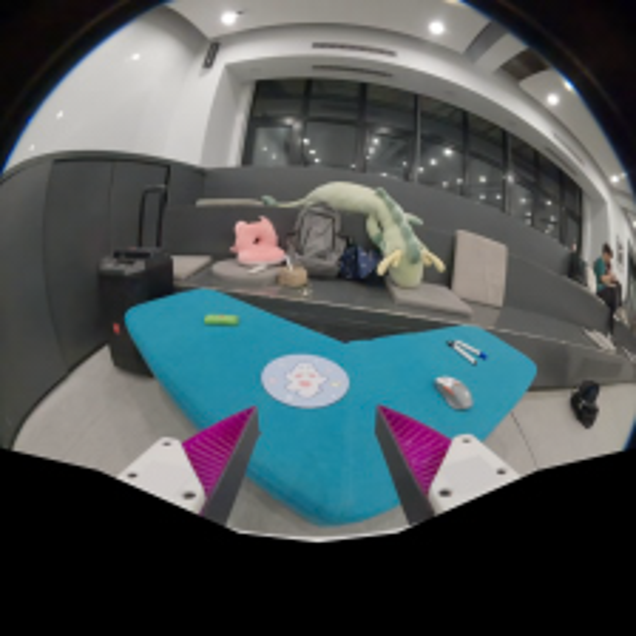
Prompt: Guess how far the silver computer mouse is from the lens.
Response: 50.2 cm

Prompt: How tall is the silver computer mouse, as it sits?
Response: 3.5 cm

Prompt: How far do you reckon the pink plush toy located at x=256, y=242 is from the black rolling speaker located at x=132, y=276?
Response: 88.3 cm

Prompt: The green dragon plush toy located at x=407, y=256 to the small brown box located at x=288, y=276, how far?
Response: 62.3 cm

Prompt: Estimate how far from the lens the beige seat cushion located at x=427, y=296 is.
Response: 125.0 cm

